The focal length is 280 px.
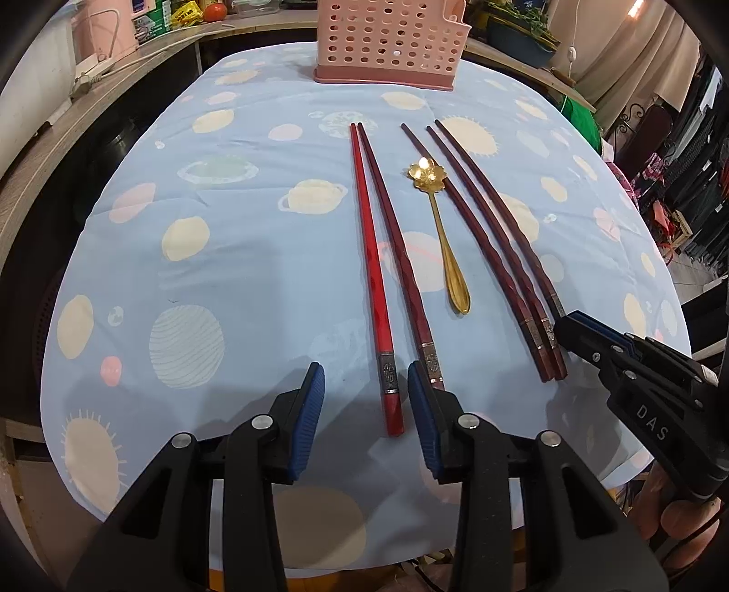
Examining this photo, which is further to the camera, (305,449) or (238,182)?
(238,182)

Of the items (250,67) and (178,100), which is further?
(250,67)

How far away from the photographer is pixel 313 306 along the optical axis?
14.0cm

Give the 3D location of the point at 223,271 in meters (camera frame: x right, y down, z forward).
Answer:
(-0.079, -0.014, 0.142)

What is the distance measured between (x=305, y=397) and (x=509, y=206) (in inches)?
7.83

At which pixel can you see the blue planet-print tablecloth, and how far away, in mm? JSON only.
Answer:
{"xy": [228, 255], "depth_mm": 146}

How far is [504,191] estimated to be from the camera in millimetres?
201

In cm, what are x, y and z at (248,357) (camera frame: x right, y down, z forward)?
(-5.6, 3.0, 12.4)

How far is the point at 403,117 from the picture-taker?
23.2 cm

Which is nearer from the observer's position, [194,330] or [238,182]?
[194,330]

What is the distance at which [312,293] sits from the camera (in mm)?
143

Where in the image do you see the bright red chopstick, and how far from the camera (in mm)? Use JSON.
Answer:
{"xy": [375, 278], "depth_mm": 148}

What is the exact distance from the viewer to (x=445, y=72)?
0.27 m

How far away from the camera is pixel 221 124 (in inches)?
8.07

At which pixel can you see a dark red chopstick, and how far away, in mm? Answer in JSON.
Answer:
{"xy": [397, 255], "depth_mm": 158}

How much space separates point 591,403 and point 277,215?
0.783ft

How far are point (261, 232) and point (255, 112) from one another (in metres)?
0.16

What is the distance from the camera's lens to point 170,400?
0.11 metres

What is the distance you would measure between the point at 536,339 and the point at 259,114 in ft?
0.96

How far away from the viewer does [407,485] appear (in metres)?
0.11
